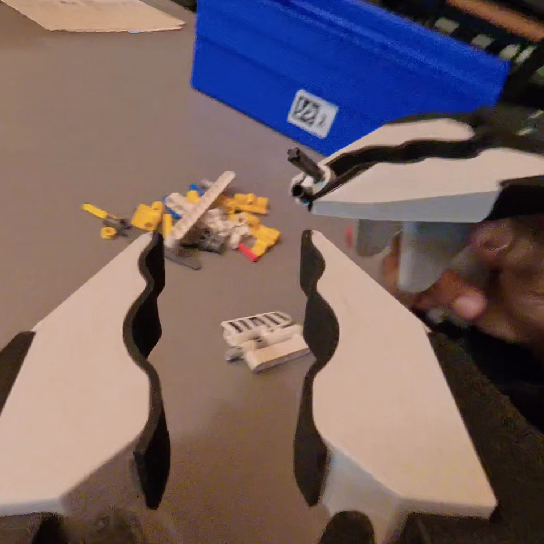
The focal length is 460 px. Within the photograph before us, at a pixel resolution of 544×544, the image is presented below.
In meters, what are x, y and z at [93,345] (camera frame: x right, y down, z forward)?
(-0.035, 0.015, 0.086)

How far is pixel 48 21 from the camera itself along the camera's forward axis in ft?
1.57

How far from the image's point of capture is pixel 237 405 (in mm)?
208

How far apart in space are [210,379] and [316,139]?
297mm

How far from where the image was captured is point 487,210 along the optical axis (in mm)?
169

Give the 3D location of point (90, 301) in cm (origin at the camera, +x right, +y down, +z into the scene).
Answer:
(-4.1, 0.7, 9.9)

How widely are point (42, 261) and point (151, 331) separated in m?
0.16

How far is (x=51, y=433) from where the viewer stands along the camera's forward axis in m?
0.07

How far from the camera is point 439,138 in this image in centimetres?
20.2

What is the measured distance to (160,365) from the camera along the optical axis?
0.690 ft

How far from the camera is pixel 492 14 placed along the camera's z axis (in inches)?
54.01

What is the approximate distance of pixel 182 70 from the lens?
0.50 meters

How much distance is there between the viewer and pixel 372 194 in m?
0.16

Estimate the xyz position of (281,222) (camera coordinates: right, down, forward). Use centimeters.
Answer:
(0.5, -3.5, 33.6)
